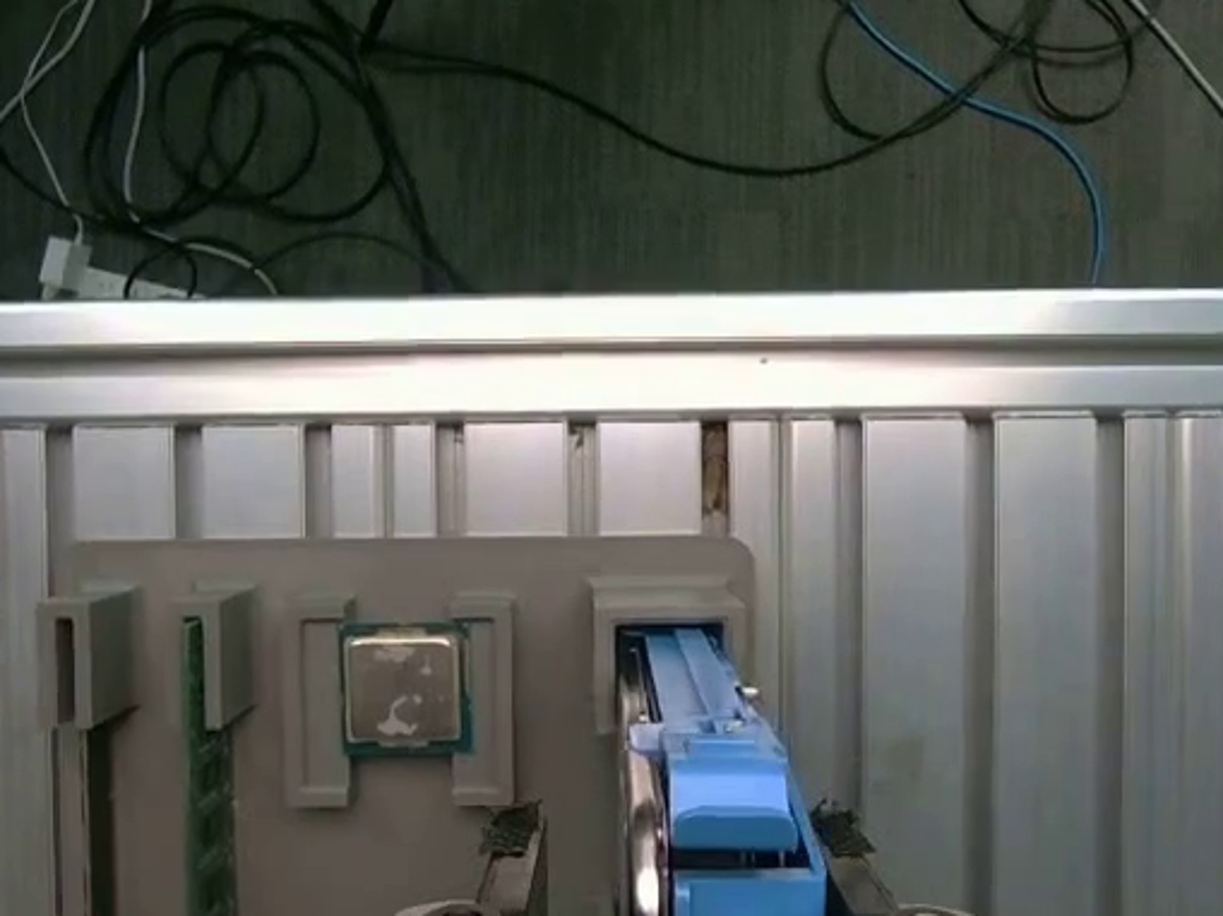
Input: Please work out how wide the chip is.
A: 2 cm
B: 8 cm
C: 17 cm
D: 4 cm
Output: D
Input: What's the camera depth reading for the chip?
A: 45 cm
B: 10 cm
C: 16 cm
D: 27 cm
Output: D
Input: What's the depth of the grey holder in this frame?
A: 14 cm
B: 7 cm
C: 4 cm
D: 26 cm
Output: D
